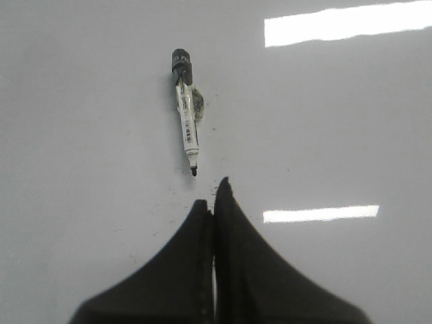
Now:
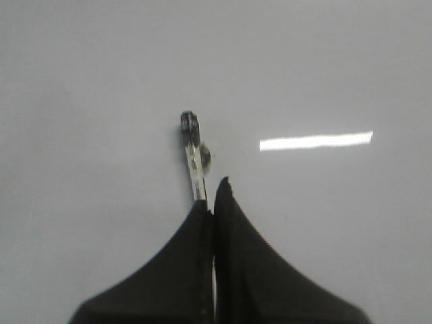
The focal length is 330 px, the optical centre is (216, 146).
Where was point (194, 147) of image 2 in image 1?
[186, 85]
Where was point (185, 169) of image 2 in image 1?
[175, 119]
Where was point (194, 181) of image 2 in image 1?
[185, 123]
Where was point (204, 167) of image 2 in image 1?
[197, 112]
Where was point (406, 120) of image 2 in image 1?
[412, 64]
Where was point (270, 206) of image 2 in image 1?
[269, 155]
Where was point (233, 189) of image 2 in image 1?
[228, 138]
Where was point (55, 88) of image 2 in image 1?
[46, 42]
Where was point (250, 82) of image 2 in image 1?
[246, 32]
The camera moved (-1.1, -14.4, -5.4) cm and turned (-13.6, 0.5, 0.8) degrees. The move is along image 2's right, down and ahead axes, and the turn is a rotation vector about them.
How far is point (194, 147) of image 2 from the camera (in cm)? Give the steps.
In image 1: (186, 85)
Lens distortion: small
Corrected for the turn = (186, 85) rotated by (13.6, -0.5, -0.8) degrees = (179, -1)
Parallax in y = -1 - 147 = -148 px
Pixels from centre = -1 - 146 = -147 px
Depth = (focal length · move down - pixels from centre · move ahead) / parallax = (330 · (-14.4) - (-147) · (-5.4)) / (-148) = (-4752 - 793.8) / (-148) = -5545.8 / (-148) = 37.5 cm
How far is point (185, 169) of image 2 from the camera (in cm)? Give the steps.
In image 1: (175, 119)
Lens distortion: small
Corrected for the turn = (175, 119) rotated by (13.6, -0.5, -0.8) degrees = (169, 38)
Parallax in y = 38 - 169 = -131 px
Pixels from centre = 38 - 146 = -108 px
Depth = (focal length · move down - pixels from centre · move ahead) / parallax = (330 · (-14.4) - (-108) · (-5.4)) / (-131) = (-4752 - 583.2) / (-131) = -5335.2 / (-131) = 40.7 cm
